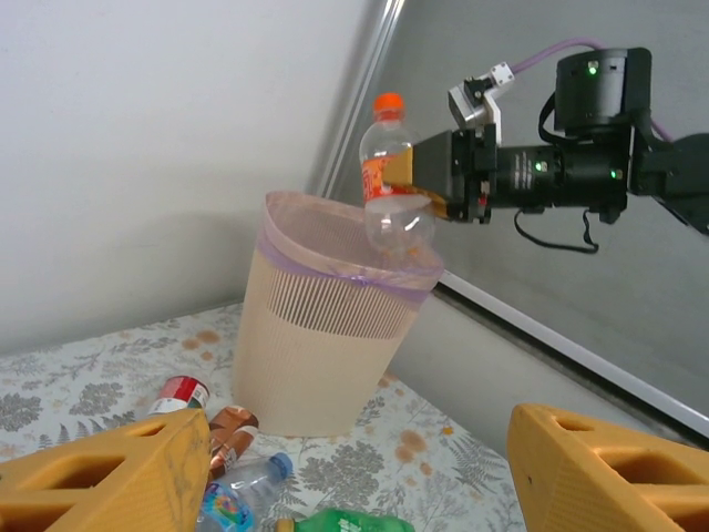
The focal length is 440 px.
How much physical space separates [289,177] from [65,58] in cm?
47.3

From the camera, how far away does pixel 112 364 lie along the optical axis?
0.648 meters

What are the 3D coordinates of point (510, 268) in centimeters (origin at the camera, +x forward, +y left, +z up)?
(83.5, -30.8, -0.5)

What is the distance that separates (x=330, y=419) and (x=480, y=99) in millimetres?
484

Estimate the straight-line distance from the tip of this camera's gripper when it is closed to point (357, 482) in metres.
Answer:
0.582

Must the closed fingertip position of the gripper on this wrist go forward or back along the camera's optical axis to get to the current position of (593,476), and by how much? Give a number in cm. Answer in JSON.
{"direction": "back", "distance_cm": 3.1}

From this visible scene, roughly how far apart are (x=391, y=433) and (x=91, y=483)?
2.308 feet

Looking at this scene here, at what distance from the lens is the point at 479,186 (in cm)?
38.0

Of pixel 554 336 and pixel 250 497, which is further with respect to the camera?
pixel 554 336

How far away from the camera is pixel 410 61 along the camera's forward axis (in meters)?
0.891

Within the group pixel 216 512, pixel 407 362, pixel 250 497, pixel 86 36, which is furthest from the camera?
pixel 407 362

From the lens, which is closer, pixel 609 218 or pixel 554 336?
pixel 609 218

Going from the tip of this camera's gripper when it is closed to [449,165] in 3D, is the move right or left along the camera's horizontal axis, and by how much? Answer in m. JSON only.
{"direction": "right", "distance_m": 0.083}

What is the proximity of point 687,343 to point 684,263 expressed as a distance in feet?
0.421

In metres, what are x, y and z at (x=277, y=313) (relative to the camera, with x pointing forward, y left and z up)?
(0.560, 0.092, -0.060)

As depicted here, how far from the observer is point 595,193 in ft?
1.207

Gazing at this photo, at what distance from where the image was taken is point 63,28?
51.2 cm

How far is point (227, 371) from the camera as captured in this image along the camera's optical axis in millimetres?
721

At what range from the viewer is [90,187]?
0.627 metres

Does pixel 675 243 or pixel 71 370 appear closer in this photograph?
pixel 71 370

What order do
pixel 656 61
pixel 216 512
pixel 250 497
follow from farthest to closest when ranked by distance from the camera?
pixel 656 61, pixel 250 497, pixel 216 512

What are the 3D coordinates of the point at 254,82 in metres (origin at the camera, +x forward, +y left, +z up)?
(0.758, 0.167, 0.320)

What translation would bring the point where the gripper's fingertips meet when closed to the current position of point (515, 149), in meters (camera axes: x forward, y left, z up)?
(0.287, -0.144, 0.138)

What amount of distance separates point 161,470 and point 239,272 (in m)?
0.914

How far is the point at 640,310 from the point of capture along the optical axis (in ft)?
2.361

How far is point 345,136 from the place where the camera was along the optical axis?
94.8cm

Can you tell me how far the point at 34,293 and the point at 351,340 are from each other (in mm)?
474
